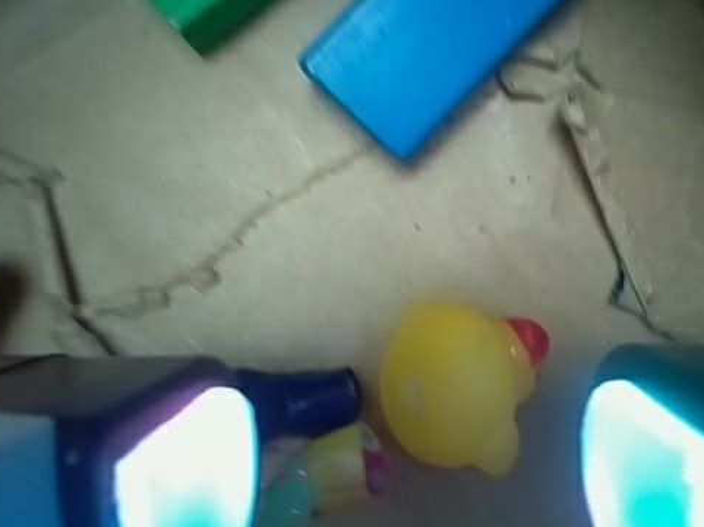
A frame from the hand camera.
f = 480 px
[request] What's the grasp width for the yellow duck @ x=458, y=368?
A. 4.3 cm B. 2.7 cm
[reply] B
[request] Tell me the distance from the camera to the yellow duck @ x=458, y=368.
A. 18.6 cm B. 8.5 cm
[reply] B
